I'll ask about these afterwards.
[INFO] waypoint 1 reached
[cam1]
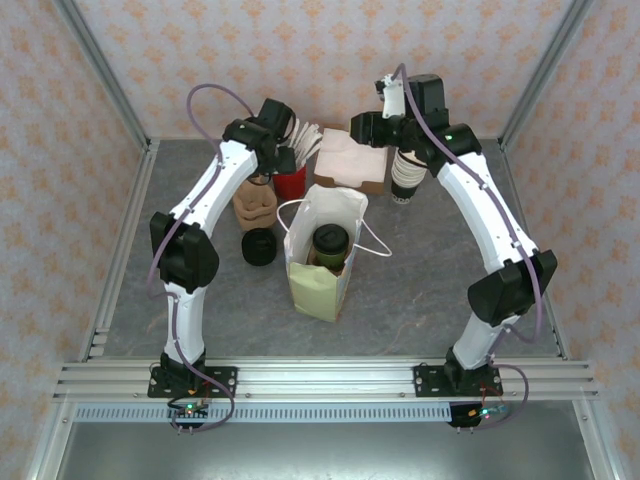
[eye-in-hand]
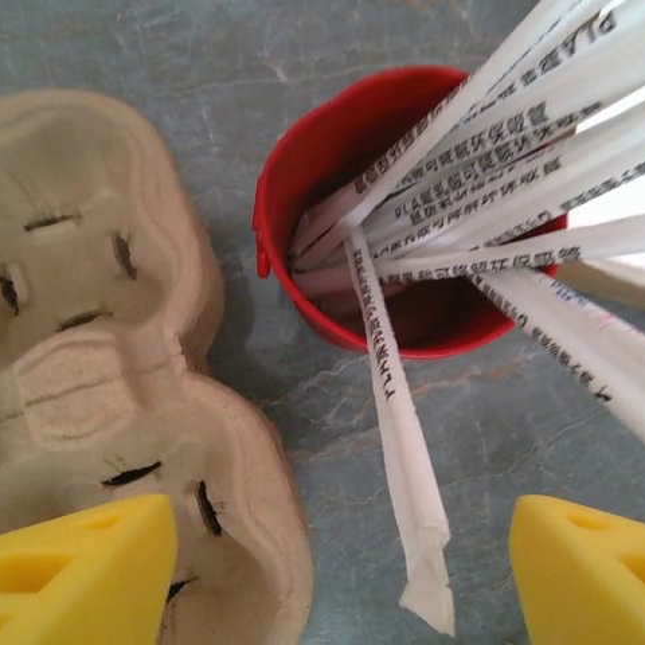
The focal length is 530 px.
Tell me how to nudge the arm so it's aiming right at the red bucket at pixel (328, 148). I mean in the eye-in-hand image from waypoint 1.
5 mm to the left and 46 mm up.
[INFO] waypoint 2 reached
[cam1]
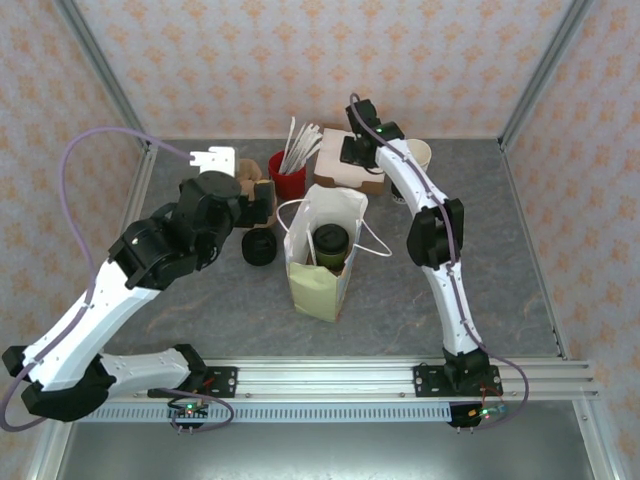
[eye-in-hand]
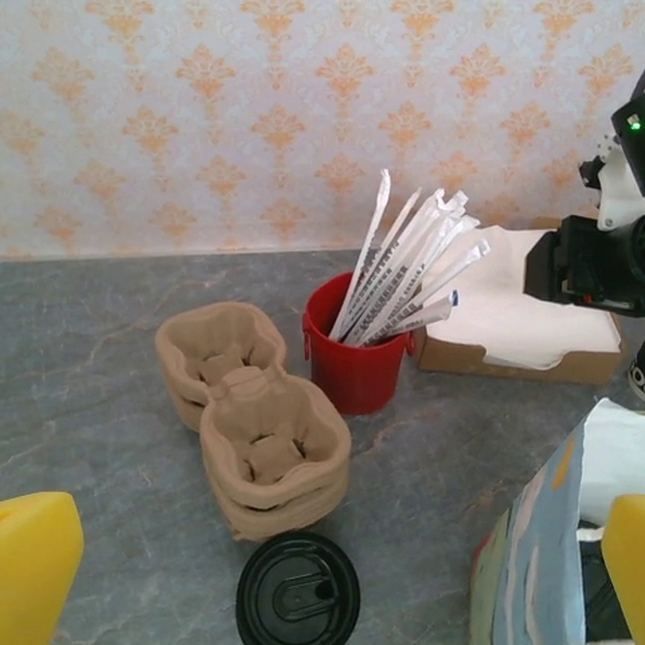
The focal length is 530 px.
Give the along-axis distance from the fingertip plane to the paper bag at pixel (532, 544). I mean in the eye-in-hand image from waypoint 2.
123 mm.
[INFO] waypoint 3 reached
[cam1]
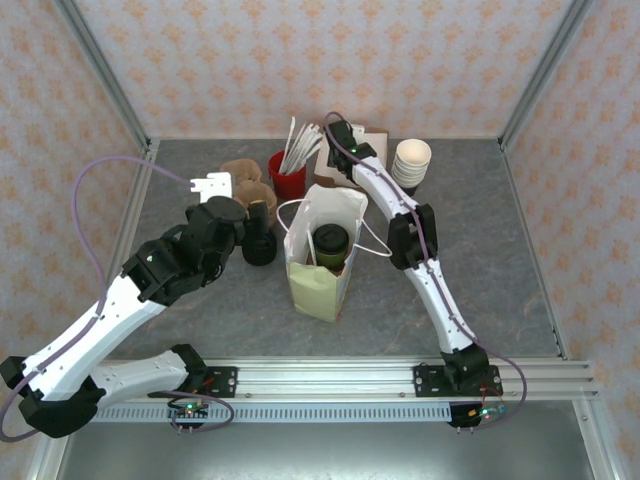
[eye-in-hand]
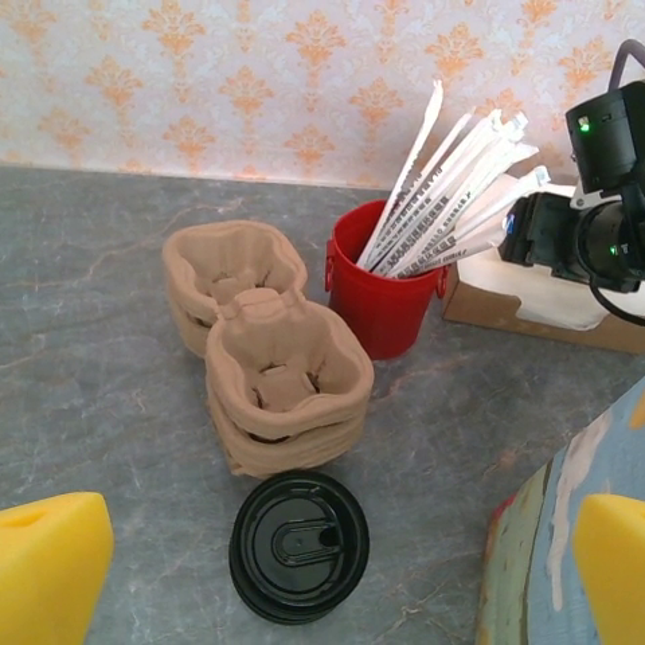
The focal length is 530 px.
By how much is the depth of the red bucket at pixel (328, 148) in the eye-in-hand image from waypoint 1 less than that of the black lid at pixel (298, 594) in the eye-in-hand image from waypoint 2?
203 mm.
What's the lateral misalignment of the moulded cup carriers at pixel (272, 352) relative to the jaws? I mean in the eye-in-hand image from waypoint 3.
53 mm to the left.
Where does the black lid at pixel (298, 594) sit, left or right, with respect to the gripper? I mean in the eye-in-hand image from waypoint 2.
Left.
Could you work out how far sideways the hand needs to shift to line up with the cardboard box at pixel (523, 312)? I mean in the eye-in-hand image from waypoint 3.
172 mm to the right.
